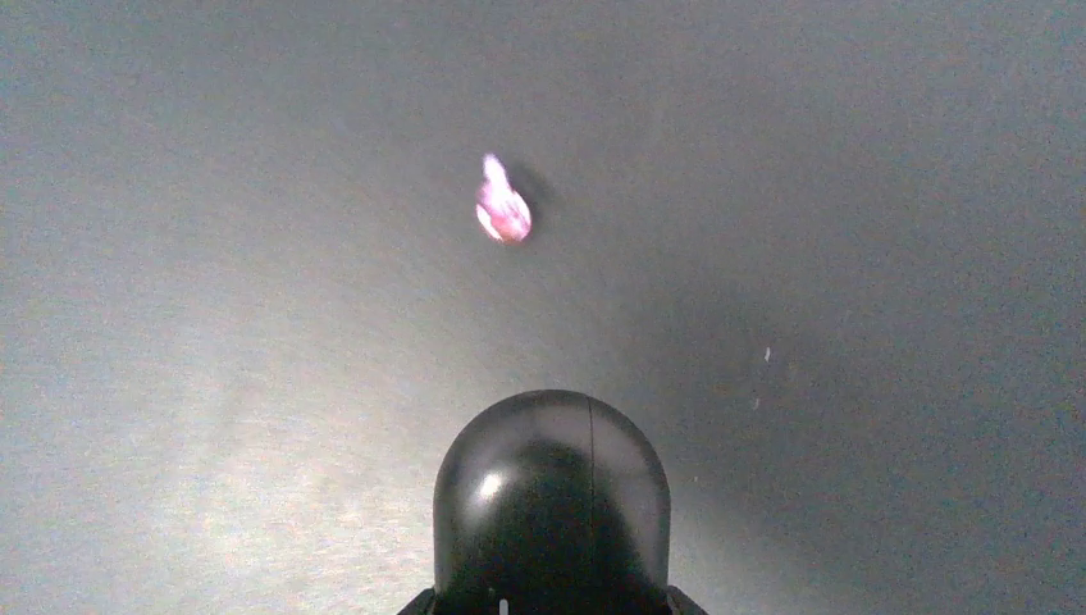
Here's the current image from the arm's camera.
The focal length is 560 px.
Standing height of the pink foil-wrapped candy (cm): 1.6
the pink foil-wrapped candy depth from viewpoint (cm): 18.9
